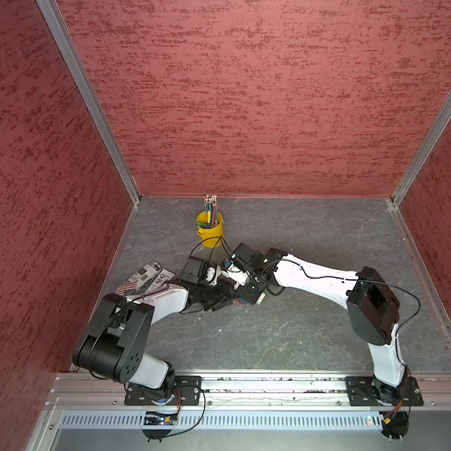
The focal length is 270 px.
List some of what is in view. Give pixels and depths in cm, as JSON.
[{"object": "coloured pencils bundle", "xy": [211, 206], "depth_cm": 97.7}, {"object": "aluminium front rail", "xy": [221, 392], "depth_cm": 76.9}]
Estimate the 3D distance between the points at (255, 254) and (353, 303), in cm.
28.9
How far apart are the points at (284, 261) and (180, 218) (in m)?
0.669
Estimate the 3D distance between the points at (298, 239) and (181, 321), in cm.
52.9
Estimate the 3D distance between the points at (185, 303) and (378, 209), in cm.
93.0
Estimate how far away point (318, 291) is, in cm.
56.4
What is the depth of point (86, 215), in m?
0.906
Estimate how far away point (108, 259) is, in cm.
104.7
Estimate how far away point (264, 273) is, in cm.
63.4
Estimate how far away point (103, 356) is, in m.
0.439
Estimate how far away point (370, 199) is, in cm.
123.7
